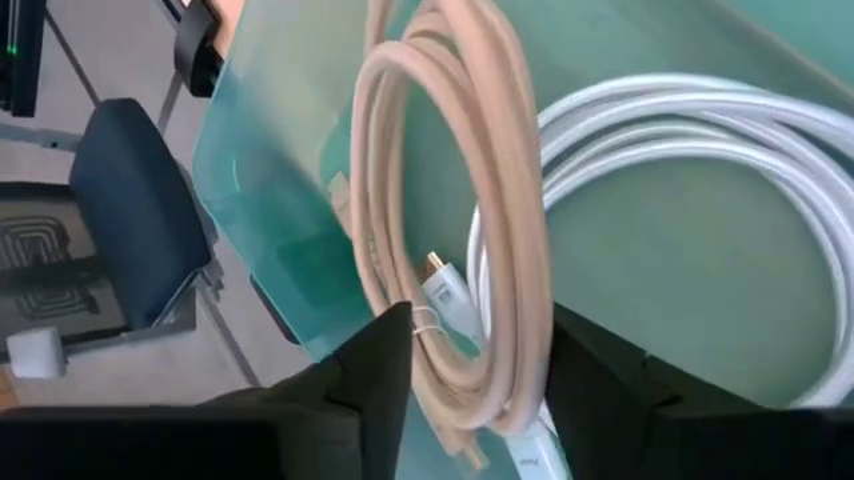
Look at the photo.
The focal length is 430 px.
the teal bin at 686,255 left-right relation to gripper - Right.
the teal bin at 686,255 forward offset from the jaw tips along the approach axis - 1.7 in.
